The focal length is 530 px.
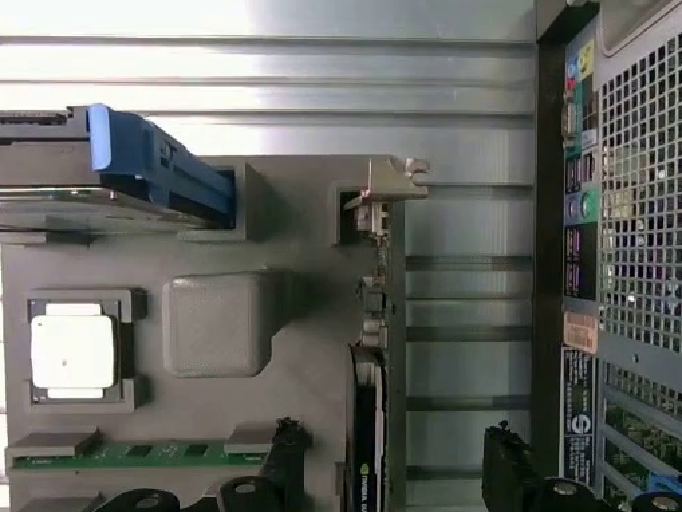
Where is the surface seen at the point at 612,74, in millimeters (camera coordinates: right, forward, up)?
(117, 223, 78)

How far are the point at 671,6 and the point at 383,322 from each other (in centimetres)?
15.5

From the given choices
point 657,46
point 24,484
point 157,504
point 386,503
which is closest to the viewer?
point 157,504

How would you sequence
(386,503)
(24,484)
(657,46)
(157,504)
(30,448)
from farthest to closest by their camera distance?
1. (24,484)
2. (30,448)
3. (386,503)
4. (657,46)
5. (157,504)

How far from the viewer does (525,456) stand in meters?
0.122

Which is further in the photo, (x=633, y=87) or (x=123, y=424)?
(x=123, y=424)

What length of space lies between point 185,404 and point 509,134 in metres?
0.233

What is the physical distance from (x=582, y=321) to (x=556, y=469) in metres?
0.088

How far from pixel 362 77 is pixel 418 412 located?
0.624 feet

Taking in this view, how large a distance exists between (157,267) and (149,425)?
8.7cm

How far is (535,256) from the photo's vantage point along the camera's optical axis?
276 millimetres

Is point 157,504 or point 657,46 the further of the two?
point 657,46

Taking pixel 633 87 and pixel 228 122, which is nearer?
pixel 633 87

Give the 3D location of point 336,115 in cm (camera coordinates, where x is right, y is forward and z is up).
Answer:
(-0.2, 29.6, 7.7)

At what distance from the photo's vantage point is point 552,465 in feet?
0.903

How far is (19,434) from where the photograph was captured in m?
0.291

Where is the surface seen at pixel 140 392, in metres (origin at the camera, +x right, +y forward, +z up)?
(-0.108, 0.286, -0.073)

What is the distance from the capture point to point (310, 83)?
29.7cm

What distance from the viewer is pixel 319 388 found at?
29.0cm

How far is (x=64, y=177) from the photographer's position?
0.141 metres

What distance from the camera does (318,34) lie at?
297 millimetres

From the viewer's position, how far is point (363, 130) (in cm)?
29.5

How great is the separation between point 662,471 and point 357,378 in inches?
4.91
